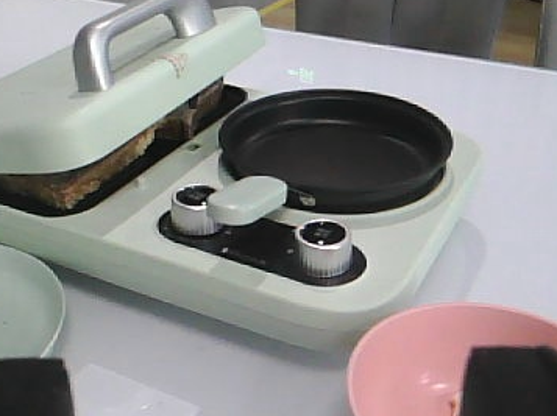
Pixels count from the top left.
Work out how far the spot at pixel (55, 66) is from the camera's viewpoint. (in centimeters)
56.8 centimeters
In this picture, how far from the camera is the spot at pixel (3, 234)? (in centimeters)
50.7 centimeters
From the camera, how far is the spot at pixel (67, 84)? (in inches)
19.8 inches
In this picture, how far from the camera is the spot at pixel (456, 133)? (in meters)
0.592 meters
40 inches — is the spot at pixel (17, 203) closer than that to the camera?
yes
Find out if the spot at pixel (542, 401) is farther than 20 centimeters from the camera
no
